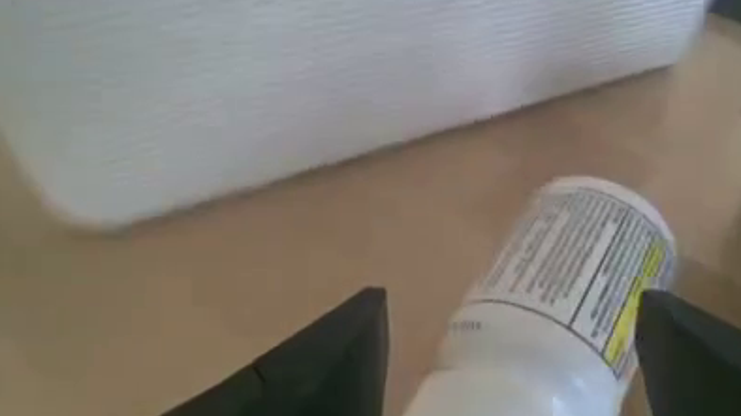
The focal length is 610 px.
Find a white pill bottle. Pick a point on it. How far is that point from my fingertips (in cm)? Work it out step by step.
Where the fingertips would meet: at (520, 330), depth ≈ 10.9 cm
White pill bottle: at (548, 337), depth ≈ 13.8 cm
Ahead = object depth - fingertip depth = 13.8 - 10.9 = 2.9 cm
Right of the fingertips ≈ 0.9 cm
Down from the fingertips ≈ 0.7 cm
Straight-line distance = sqrt(ahead^2 + right^2 + down^2) = sqrt(2.9^2 + 0.9^2 + 0.7^2) = 3.1 cm
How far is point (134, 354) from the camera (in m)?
0.188
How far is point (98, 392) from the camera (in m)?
0.178
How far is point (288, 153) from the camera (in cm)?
23.8
